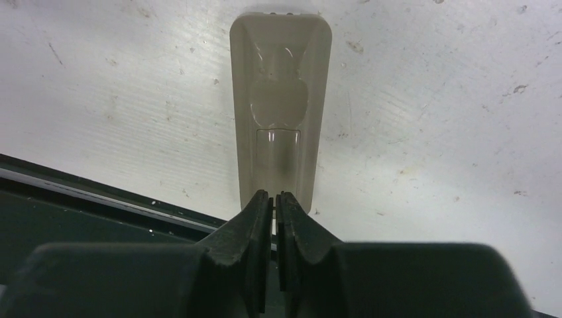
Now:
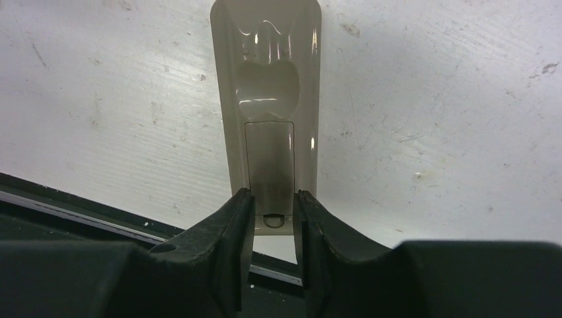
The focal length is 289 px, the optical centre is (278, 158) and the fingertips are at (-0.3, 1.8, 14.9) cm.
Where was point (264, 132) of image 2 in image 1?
[274, 138]
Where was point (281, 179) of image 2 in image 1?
[287, 176]
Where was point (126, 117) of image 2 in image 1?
[141, 113]
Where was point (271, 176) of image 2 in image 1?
[278, 173]
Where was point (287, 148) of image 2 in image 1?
[293, 151]
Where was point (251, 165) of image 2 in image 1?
[260, 164]
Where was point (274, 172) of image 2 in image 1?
[280, 170]
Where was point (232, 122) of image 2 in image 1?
[245, 127]
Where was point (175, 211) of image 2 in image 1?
[184, 195]
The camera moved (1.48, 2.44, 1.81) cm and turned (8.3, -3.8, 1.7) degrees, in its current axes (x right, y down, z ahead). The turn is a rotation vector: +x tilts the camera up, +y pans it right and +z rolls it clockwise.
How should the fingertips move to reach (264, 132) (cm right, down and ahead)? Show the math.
Match in image 1: (274, 138)
Lens distortion: small
Corrected for the turn = (274, 138) rotated by (-8.3, 3.8, -1.7) degrees = (293, 180)
Disparity in y = 180 - 132 = 48 px
Pixels from centre = 180 - 158 = 22 px
Depth = (focal length * move down - pixels from centre * move ahead) / disparity = (289 * 2.44 - 22 * 1.81) / 48 = (705.16 - 39.82) / 48 = 665.34 / 48 = 13.9 cm
Right of the camera = (x - centre x) * depth / focal length = (264 - 278) * 13.9 / 289 = -0.7 cm
Down from the camera = (y - centre y) * depth / focal length = (132 - 158) * 13.9 / 289 = -1.3 cm
From the fingertips = (right, down, depth) - fingertips = (-0.7, -1.3, 13.9) - (-0.3, 1.8, 14.9) = (-0.4, -3.1, -1.0) cm
Would closing now pinch that exact spot? no
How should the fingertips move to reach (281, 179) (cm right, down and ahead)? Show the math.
Match in image 1: (287, 176)
Lens distortion: small
Corrected for the turn = (287, 176) rotated by (-8.3, 3.8, -1.7) degrees = (308, 218)
Disparity in y = 218 - 179 = 39 px
Pixels from centre = 218 - 158 = 60 px
Depth = (focal length * move down - pixels from centre * move ahead) / disparity = (289 * 2.44 - 60 * 1.81) / 39 = (705.16 - 108.6) / 39 = 596.56 / 39 = 15.3 cm
Right of the camera = (x - centre x) * depth / focal length = (281 - 278) * 15.3 / 289 = 0.2 cm
Down from the camera = (y - centre y) * depth / focal length = (179 - 158) * 15.3 / 289 = 1.1 cm
From the fingertips = (right, down, depth) - fingertips = (0.2, 1.1, 15.3) - (-0.3, 1.8, 14.9) = (0.5, -0.7, 0.4) cm
Would closing now pinch that exact spot? maybe
